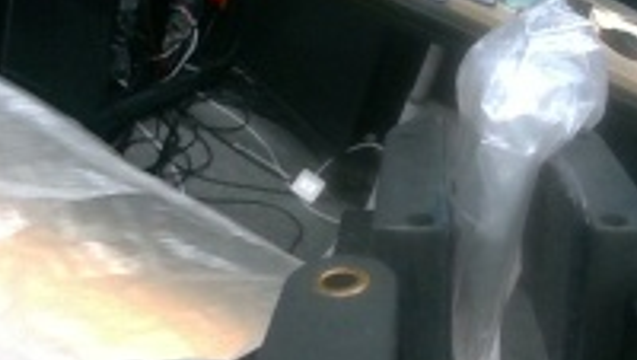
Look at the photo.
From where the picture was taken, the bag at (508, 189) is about 0.089 meters away.
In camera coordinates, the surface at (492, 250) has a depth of 0.090 meters.
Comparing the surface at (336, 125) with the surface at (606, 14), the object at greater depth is the surface at (336, 125).
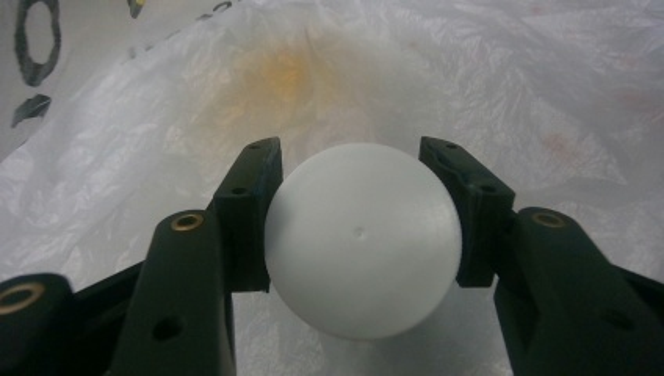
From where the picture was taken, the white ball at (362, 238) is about 0.081 meters away.
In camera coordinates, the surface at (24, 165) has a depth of 0.193 meters.
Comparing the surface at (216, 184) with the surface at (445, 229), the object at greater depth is the surface at (216, 184).
